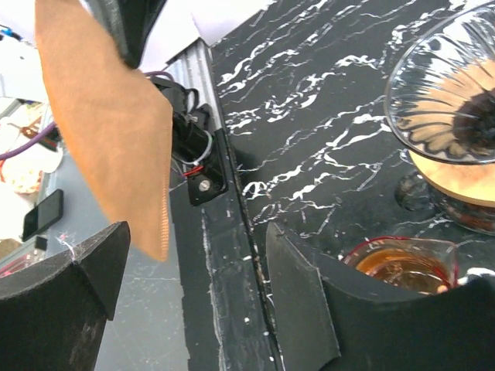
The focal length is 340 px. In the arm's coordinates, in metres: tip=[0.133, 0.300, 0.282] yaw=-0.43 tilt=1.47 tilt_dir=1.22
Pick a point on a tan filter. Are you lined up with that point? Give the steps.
Tan filter: at (112, 112)
Where the gripper would land if it went straight down: (357, 323)
Gap right in the image ≈ -0.022 m
Gap up in the image ≈ 0.054 m
Image right, in the arm's axes = (cos(yaw), sin(yaw)) = (cos(-0.43), sin(-0.43)) = (0.909, -0.417)
Image up, in the arm's axes = (-sin(yaw), cos(yaw)) = (0.417, 0.909)
Move = gap right × image right + gap up × image up = -0.022 × (0.909, -0.417) + 0.054 × (0.417, 0.909) = (0.003, 0.058) m
New position = tip + move = (0.133, 0.300) + (0.003, 0.058) = (0.136, 0.358) m
Length of the move = √(0.003² + 0.058²) = 0.058 m
Lined up (within 0.02 m)? 0.058 ≥ 0.02, so no
